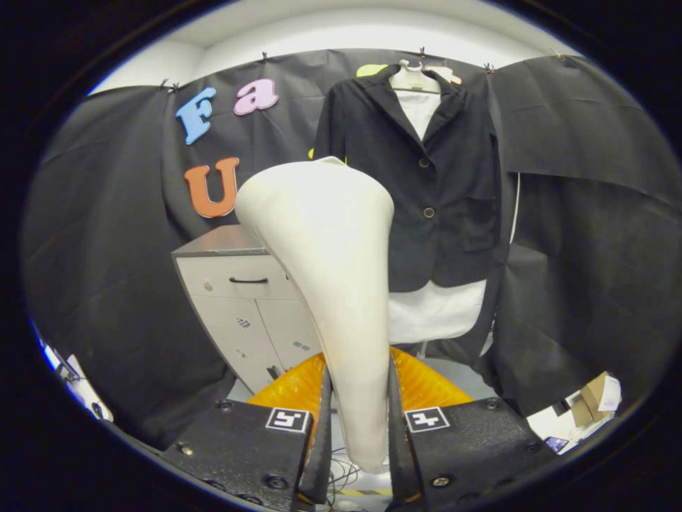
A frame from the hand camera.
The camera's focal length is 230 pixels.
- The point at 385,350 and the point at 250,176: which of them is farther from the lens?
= point at 250,176
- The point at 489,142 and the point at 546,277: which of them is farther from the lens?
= point at 546,277
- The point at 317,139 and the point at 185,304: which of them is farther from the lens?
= point at 185,304
